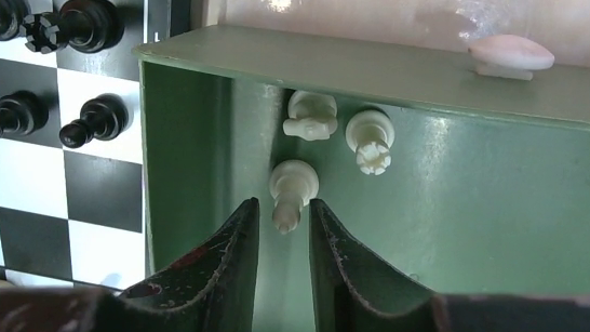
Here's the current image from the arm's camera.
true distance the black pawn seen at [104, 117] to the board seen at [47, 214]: 5.9 cm
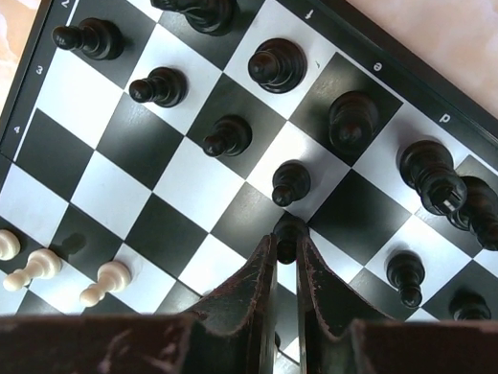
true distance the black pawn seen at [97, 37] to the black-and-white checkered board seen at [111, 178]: 6.0 cm
